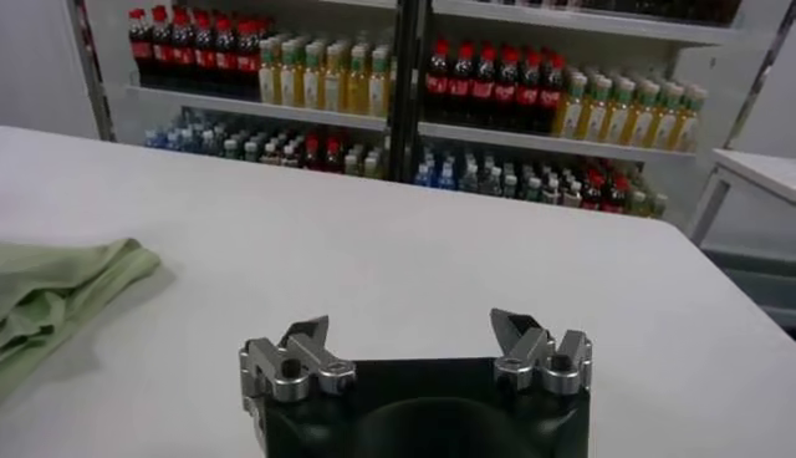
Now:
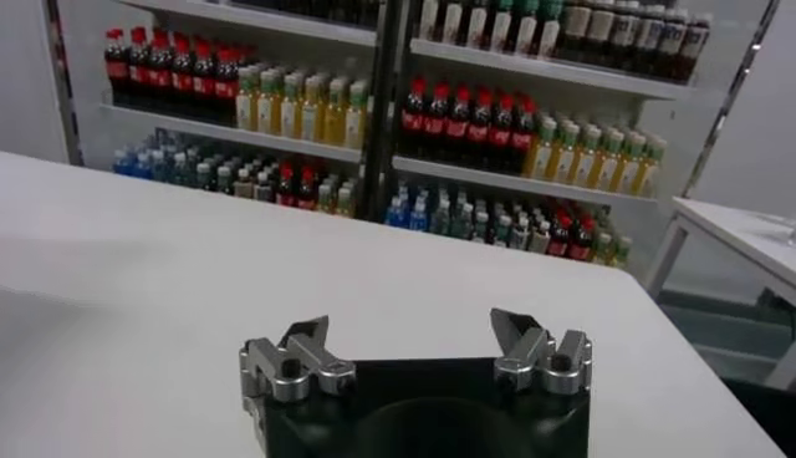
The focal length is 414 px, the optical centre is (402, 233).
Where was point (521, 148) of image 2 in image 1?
[550, 106]
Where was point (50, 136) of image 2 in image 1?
[82, 121]
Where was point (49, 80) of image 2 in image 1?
[77, 67]
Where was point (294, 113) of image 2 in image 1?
[316, 84]
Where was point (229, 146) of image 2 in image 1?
[254, 121]
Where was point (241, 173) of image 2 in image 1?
[268, 148]
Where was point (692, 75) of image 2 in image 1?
[736, 15]
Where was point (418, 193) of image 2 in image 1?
[445, 159]
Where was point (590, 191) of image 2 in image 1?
[623, 147]
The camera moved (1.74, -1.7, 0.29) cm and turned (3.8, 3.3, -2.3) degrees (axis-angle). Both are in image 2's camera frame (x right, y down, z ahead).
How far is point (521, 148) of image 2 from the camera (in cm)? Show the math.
In image 1: (550, 106)
Lens distortion: small
With the camera's turn undone = (550, 106) rotated by (-3.8, -3.3, 2.3) degrees = (526, 143)
Shift in x = 526 - 521 = 5 px, too small to triangulate
Depth ≈ 133.6 cm
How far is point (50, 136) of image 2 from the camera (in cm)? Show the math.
In image 1: (82, 121)
Lens distortion: small
With the camera's turn undone = (82, 121) rotated by (-3.8, -3.3, 2.3) degrees = (53, 132)
Shift in y = 132 - 136 = -4 px, too small to triangulate
Depth ≈ 207.7 cm
